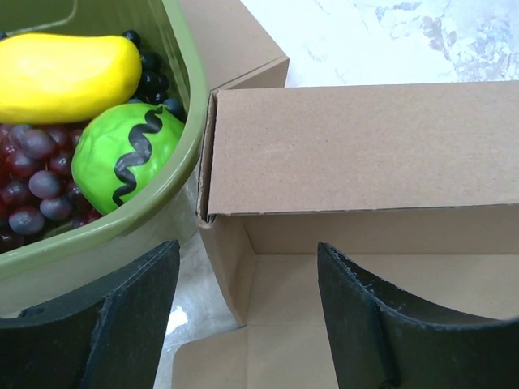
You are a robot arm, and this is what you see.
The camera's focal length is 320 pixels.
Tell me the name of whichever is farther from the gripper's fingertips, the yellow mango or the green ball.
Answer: yellow mango
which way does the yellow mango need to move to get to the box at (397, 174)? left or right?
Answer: right
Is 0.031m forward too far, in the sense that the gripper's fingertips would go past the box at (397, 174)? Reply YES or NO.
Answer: YES
